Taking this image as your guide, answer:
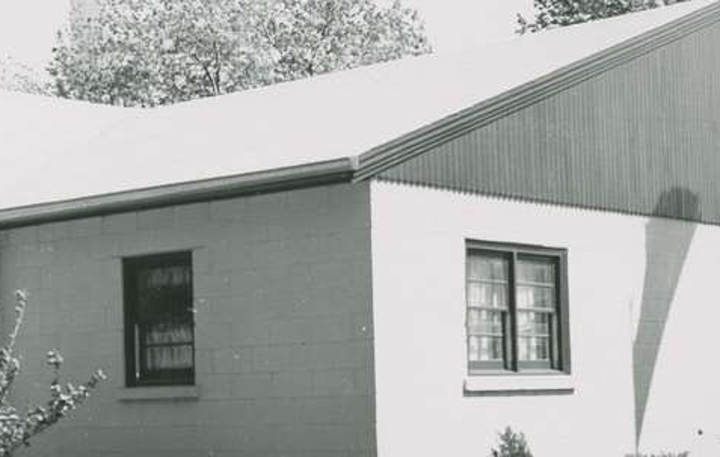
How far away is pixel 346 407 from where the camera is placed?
13657mm

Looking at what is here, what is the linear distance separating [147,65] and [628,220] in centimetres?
2999

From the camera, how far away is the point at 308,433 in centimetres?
1394

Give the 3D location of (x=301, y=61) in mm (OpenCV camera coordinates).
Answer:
(-1721, -4897, 46771)

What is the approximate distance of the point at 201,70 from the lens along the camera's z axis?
4540cm

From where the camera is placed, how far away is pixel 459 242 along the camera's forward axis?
14560 mm

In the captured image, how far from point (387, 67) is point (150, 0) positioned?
90.0 ft

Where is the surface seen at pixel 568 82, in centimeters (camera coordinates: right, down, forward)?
(208, -146, 1598)

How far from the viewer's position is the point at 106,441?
51.2 feet

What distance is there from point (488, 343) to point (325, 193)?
7.60 feet

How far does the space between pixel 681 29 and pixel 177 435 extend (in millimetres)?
7240

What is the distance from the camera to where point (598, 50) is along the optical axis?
16.5 m

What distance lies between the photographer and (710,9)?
18.3 m

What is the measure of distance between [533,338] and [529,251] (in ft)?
2.78

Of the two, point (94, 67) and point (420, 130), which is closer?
point (420, 130)

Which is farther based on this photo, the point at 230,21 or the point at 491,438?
the point at 230,21

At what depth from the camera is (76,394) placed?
43.3 ft

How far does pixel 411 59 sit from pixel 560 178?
4.25 meters

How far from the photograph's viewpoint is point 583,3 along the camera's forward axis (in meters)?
47.0

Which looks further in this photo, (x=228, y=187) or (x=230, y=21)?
(x=230, y=21)

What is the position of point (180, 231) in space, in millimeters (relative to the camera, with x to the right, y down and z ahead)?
(-1685, 26, 15076)
